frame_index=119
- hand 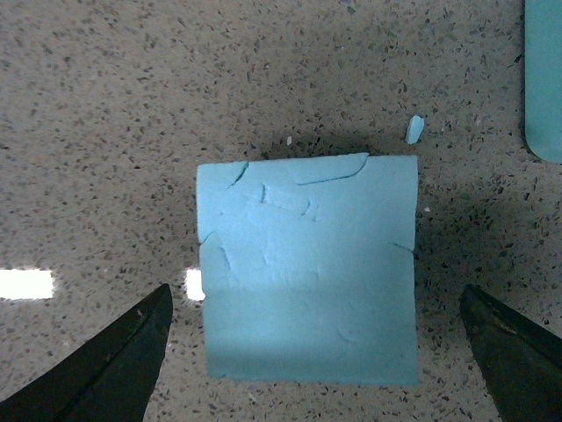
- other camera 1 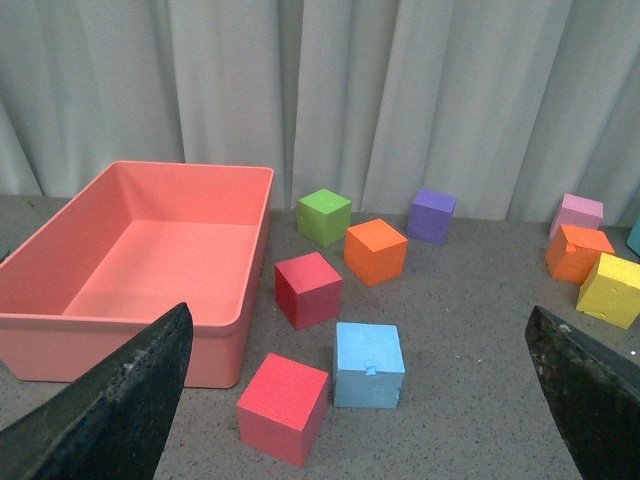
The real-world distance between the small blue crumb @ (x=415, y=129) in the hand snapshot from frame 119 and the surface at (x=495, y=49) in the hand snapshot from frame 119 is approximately 0.04 meters.
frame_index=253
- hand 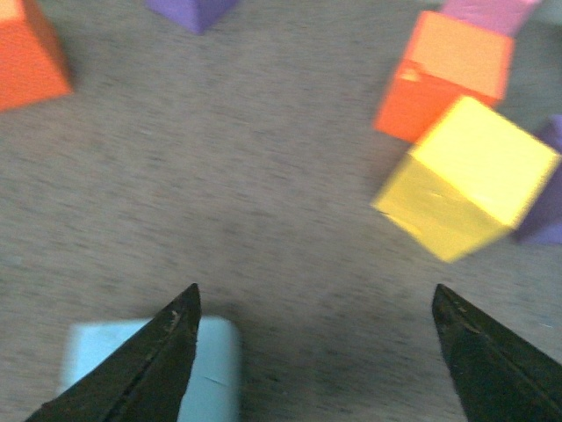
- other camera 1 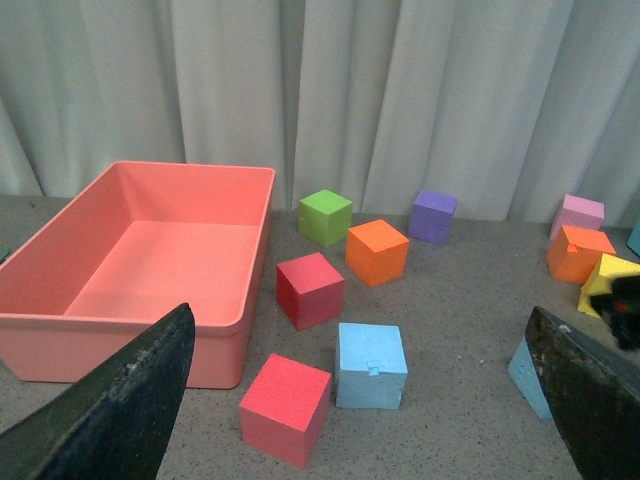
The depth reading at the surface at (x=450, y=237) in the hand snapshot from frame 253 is 0.19 meters.
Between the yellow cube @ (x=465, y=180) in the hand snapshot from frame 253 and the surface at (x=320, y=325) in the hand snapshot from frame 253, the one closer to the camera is the yellow cube @ (x=465, y=180) in the hand snapshot from frame 253.
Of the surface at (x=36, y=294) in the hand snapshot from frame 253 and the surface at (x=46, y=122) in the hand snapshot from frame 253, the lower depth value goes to the surface at (x=36, y=294) in the hand snapshot from frame 253.
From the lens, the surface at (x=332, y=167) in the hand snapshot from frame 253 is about 0.22 meters away.
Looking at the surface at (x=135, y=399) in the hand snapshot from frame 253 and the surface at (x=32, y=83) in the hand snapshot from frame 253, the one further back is the surface at (x=32, y=83) in the hand snapshot from frame 253.
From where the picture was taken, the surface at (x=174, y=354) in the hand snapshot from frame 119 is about 0.15 meters away.
